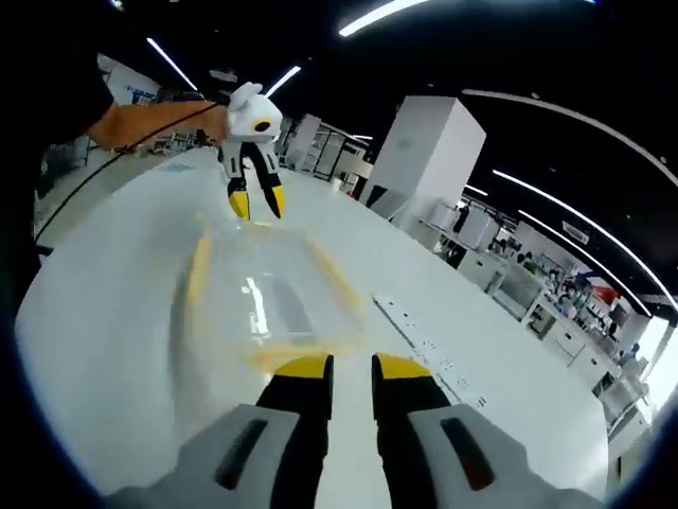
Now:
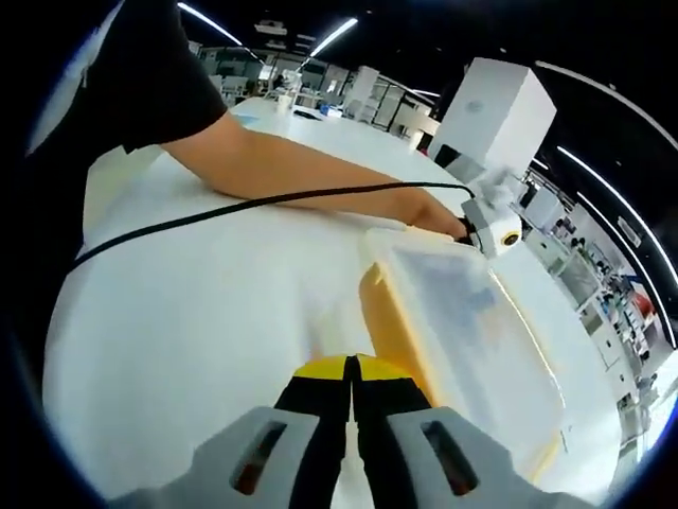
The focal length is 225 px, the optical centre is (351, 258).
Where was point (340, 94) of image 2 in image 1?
[284, 144]
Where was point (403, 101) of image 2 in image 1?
[344, 147]
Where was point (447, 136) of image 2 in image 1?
[378, 176]
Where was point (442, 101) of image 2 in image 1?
[375, 143]
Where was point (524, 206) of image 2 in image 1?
[457, 231]
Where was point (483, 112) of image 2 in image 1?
[413, 148]
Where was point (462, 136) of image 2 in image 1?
[393, 174]
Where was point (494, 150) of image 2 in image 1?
[424, 182]
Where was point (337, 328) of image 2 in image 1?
[197, 281]
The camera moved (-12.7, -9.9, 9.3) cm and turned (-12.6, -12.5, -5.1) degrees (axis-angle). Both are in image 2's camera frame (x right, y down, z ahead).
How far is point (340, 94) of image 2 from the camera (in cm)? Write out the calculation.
Match in image 1: (284, 144)
Lens distortion: too large to triangulate
Depth by eye ≈ 487.3 cm
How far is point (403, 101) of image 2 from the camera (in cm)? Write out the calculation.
Match in image 1: (344, 147)
Lens distortion: too large to triangulate
Depth by eye ≈ 495.2 cm
